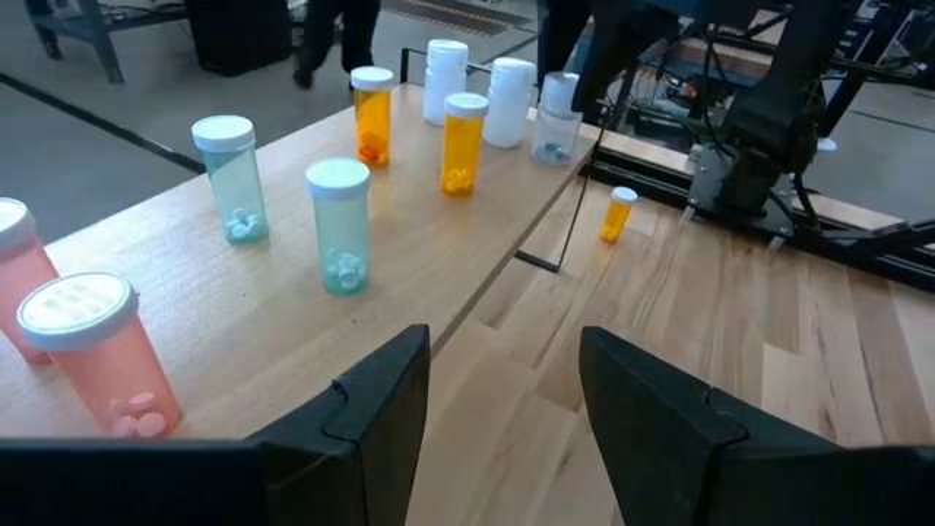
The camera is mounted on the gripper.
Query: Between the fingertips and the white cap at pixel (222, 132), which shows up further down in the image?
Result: The fingertips are further down in the image.
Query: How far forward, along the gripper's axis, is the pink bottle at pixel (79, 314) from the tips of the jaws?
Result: Around 0.7 inches to go.
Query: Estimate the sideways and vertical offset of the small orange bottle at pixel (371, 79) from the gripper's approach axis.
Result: Go 2.8 inches left and 2.5 inches up.
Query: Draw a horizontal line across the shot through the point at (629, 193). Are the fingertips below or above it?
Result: In the shot, the fingertips are below the point at (629, 193).
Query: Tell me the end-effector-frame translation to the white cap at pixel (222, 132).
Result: It's 4.9 inches left, 1.6 inches up and 5.0 inches forward in the gripper's frame.
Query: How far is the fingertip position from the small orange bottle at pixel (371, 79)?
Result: Looks like 9.3 inches.
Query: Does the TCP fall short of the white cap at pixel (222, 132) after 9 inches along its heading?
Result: No
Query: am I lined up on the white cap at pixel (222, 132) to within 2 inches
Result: No
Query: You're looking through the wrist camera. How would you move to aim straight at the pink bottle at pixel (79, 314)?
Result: Move 4.5 inches left and 0.0 inches up.
